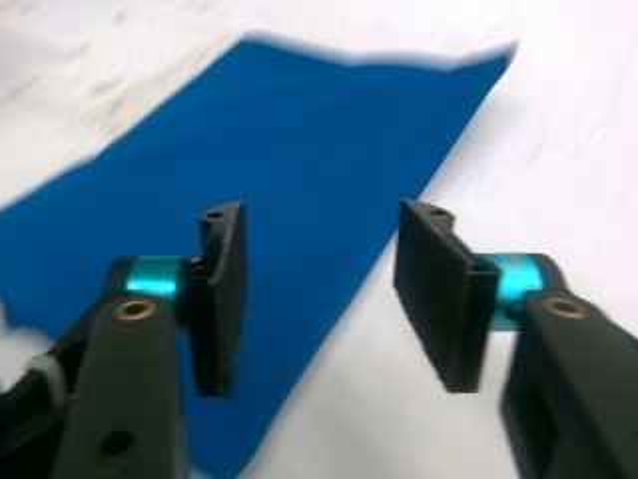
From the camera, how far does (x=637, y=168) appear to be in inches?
7.90

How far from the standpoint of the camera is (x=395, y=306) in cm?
16.7

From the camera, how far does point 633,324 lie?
157 mm

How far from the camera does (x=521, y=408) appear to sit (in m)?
0.073

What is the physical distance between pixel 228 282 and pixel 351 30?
10.55 inches

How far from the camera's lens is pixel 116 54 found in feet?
1.045

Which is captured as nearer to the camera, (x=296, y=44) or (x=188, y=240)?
(x=188, y=240)

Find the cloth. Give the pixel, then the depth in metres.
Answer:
(276,150), 0.225 metres

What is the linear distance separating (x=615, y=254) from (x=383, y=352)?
97 mm

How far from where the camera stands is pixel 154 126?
9.85 inches

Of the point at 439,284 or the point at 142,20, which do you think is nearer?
the point at 439,284

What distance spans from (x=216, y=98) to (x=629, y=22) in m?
0.250

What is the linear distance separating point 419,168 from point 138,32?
270 mm

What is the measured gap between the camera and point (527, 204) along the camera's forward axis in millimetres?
193

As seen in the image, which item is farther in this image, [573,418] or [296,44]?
[296,44]

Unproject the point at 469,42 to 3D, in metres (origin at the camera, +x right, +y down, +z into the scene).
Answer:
(0.093, -0.122, 0.277)

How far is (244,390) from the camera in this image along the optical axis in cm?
14.8

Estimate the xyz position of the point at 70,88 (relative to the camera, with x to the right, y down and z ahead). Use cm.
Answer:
(-17.8, -10.8, 29.4)
